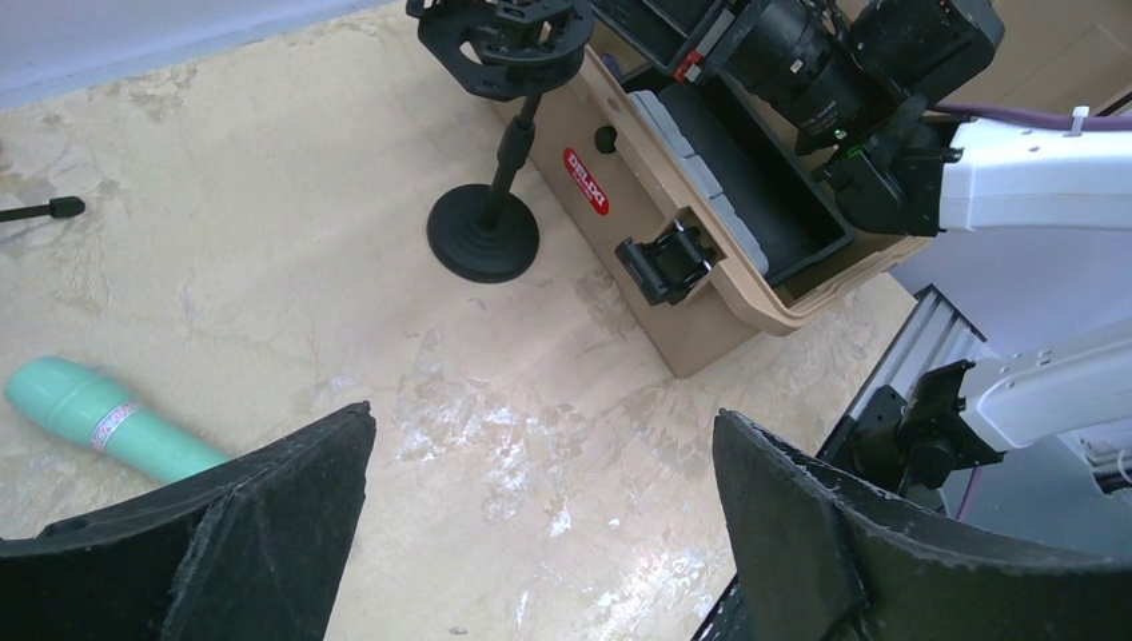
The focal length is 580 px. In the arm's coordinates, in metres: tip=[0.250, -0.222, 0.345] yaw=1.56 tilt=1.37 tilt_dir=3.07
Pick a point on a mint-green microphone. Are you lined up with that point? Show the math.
Mint-green microphone: pixel (72, 401)
Where the gripper would land, going straight down: (429, 572)
Error right in the image ≈ -0.239 m
Error up in the image ≈ 0.085 m
Image right, in the arm's axes = (cos(yaw), sin(yaw)) = (cos(1.56), sin(1.56)) = (0.011, 1.000)
Image up, in the arm's axes = (-sin(yaw), cos(yaw)) = (-1.000, 0.011)
Move = error right × image right + error up × image up = -0.239 × (0.011, 1.000) + 0.085 × (-1.000, 0.011) = (-0.088, -0.238) m
New position = tip + move = (0.250, -0.222) + (-0.088, -0.238) = (0.162, -0.460) m
Length of the move = √((-0.088)² + (-0.238)²) = 0.254 m
Lined up (within 0.02 m)? 0.254 ≥ 0.02, so no
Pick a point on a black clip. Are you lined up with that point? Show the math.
Black clip: pixel (666, 263)
Where the gripper would land, going straight down: (429, 572)
Error right in the image ≈ 0.146 m
Error up in the image ≈ 0.216 m
Image right, in the arm's axes = (cos(yaw), sin(yaw)) = (cos(1.56), sin(1.56)) = (0.011, 1.000)
Image up, in the arm's axes = (-sin(yaw), cos(yaw)) = (-1.000, 0.011)
Move = error right × image right + error up × image up = 0.146 × (0.011, 1.000) + 0.216 × (-1.000, 0.011) = (-0.214, 0.148) m
New position = tip + move = (0.250, -0.222) + (-0.214, 0.148) = (0.036, -0.074) m
Length of the move = √((-0.214)² + 0.148²) = 0.260 m
Lined up (within 0.02 m)? 0.260 ≥ 0.02, so no
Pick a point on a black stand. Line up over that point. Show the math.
Black stand: pixel (481, 221)
Where the gripper would land, going straight down: (429, 572)
Error right in the image ≈ 0.008 m
Error up in the image ≈ 0.308 m
Image right, in the arm's axes = (cos(yaw), sin(yaw)) = (cos(1.56), sin(1.56)) = (0.011, 1.000)
Image up, in the arm's axes = (-sin(yaw), cos(yaw)) = (-1.000, 0.011)
Move = error right × image right + error up × image up = 0.008 × (0.011, 1.000) + 0.308 × (-1.000, 0.011) = (-0.308, 0.011) m
New position = tip + move = (0.250, -0.222) + (-0.308, 0.011) = (-0.058, -0.211) m
Length of the move = √((-0.308)² + 0.011²) = 0.308 m
Lined up to begin with (within 0.02 m)? 0.308 ≥ 0.02, so no
